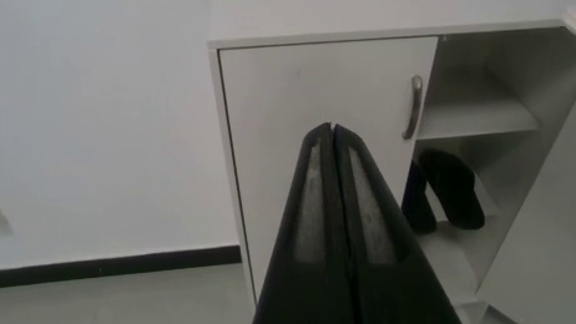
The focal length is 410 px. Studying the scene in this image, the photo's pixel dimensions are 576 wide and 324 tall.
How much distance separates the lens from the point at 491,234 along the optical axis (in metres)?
0.80

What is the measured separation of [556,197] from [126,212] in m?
0.84

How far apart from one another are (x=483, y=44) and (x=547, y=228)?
347mm

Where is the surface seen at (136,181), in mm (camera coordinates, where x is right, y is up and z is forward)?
(-320, -40, 876)

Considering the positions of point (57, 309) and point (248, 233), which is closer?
point (248, 233)

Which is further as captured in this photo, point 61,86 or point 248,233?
point 61,86

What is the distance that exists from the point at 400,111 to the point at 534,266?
453 millimetres

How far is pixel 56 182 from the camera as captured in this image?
33.70 inches

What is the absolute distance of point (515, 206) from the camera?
709mm

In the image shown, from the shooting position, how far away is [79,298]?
1.02m

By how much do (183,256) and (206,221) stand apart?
0.419 feet

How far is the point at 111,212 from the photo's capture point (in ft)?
3.05

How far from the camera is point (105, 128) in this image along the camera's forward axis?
2.571 feet

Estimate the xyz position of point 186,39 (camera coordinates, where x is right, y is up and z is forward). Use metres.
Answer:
(-0.169, 0.205, 0.684)

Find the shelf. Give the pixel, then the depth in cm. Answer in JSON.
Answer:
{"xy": [475, 120], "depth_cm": 63.1}

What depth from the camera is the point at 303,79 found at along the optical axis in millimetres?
434

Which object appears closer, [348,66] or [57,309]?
[348,66]

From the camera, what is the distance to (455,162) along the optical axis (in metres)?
0.83
